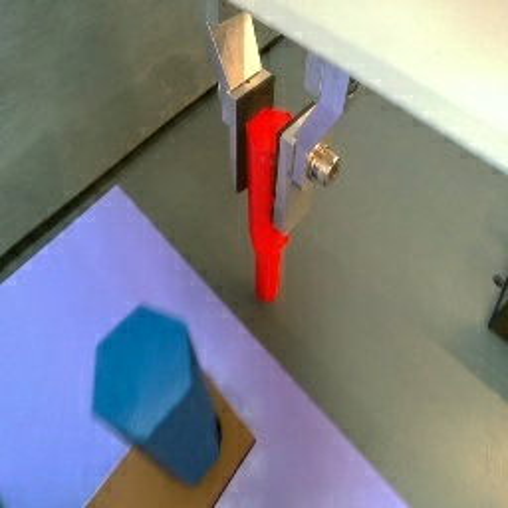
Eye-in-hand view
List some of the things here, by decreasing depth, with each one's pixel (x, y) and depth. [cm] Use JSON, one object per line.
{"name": "black metal part", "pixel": [499, 322], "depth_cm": 18.5}
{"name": "black metal part", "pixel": [254, 100], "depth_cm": 14.9}
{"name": "purple sheet", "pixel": [54, 310], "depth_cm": 14.7}
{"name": "brown board", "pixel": [137, 481], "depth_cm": 10.5}
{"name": "blue hexagonal block", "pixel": [149, 385], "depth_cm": 6.2}

